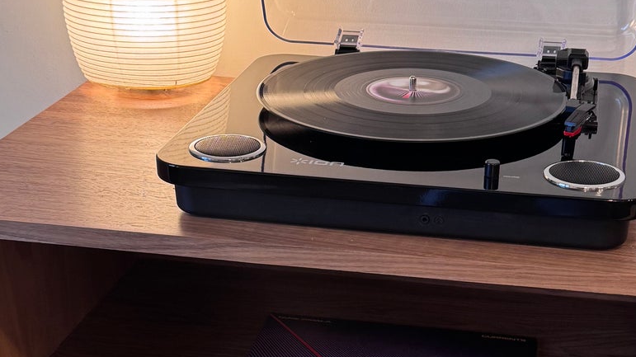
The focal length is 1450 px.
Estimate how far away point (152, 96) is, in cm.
165.1
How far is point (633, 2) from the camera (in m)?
1.605
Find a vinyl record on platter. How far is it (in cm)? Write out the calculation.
Pixel: (412, 98)
Endpoints: (260, 91), (565, 104)
Span in pixels = sqrt((565 - 260)**2 + (104 - 91)**2) = 305 px
Physical span ~ 30.3 cm
Distance from the camera = focal length * physical span / span in pixels = 1450 * 30.3 / 305 = 144.0 cm
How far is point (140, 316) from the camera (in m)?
1.688
